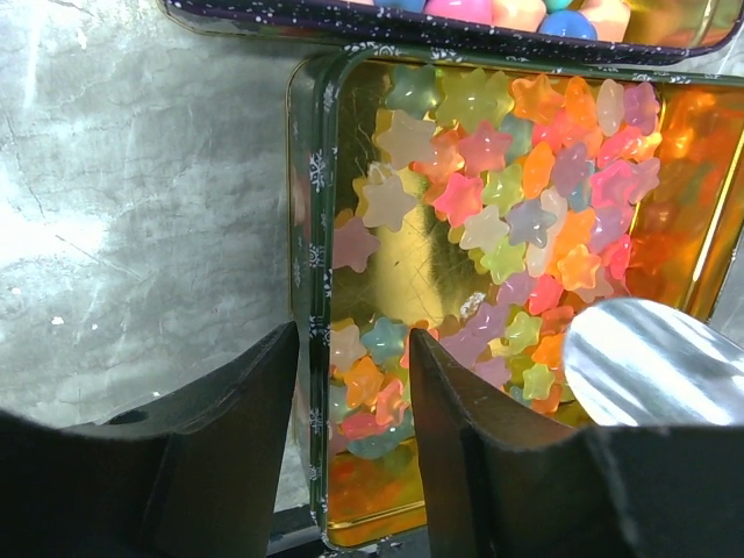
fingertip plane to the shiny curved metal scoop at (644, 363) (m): 0.007
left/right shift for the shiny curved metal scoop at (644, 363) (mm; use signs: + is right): +112
